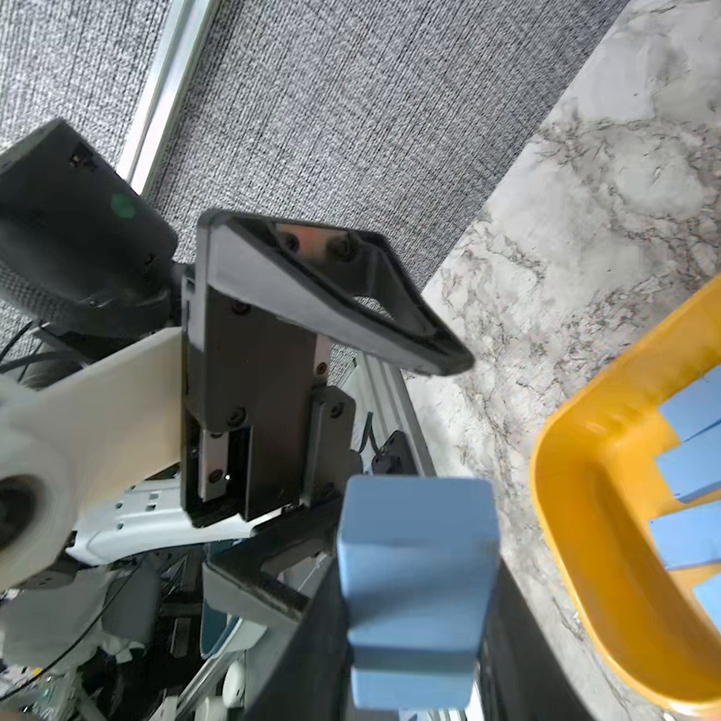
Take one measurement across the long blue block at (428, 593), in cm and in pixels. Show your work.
True size ≈ 3.0 cm
Edge pixels: (340, 593), (494, 593)
Size in pixels = 494 - 340 = 154 px
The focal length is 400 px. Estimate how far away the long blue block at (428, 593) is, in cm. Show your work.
Depth = focal length × true size / size in pixels = 400 × 3.0 / 154 = 7.8 cm
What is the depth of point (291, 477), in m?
0.182
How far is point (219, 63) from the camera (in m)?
0.488
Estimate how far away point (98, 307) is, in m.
0.173
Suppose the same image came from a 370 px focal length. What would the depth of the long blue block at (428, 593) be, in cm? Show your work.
Depth = focal length × true size / size in pixels = 370 × 3.0 / 154 = 7.2 cm
